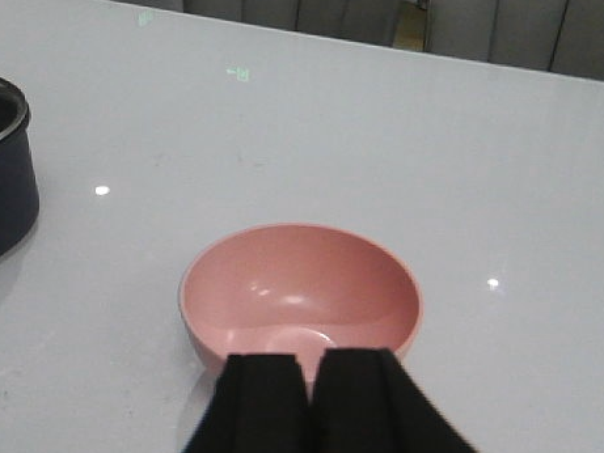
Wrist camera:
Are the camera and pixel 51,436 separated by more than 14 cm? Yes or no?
Yes
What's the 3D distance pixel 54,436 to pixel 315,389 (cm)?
27.5 cm
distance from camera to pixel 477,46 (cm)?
121.8 cm
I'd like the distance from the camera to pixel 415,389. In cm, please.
9.9 cm
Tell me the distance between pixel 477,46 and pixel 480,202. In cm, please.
75.2 cm
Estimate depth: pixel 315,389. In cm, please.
10.7 cm
